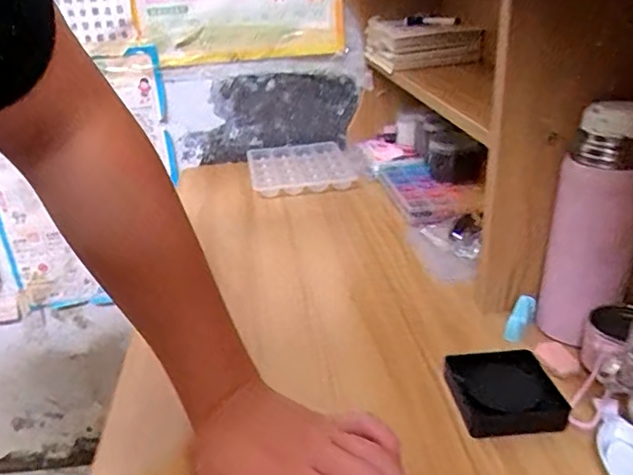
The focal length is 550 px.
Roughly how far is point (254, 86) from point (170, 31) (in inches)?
6.48

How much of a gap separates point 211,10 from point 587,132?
0.659 meters

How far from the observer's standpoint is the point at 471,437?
1.420ft

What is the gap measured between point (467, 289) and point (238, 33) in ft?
1.910

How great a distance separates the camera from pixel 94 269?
0.416 meters

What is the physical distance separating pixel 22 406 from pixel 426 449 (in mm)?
1102

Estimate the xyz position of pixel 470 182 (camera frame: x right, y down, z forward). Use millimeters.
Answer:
(212, -76, 776)

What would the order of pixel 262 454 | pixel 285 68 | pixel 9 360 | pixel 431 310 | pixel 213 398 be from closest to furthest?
1. pixel 262 454
2. pixel 213 398
3. pixel 431 310
4. pixel 285 68
5. pixel 9 360

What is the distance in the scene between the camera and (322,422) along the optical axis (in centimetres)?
39.9

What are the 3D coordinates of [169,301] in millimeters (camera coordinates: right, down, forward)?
(-111, 49, 412)

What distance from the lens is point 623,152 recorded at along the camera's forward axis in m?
0.462

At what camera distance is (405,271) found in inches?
26.17

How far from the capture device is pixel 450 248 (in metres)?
0.686

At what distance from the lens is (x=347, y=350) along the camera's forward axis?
0.535m

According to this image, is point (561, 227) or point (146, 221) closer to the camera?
point (146, 221)

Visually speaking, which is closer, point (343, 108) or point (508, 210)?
point (508, 210)

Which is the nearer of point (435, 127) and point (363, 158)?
point (435, 127)

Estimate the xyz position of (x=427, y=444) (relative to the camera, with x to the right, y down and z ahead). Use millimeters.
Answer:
(85, 160, 433)

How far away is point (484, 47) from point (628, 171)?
1.111 feet

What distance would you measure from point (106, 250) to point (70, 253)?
730mm

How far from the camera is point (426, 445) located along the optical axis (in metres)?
0.432

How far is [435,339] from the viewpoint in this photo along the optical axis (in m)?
0.548

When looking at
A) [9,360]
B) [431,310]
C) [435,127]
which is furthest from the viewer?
[9,360]
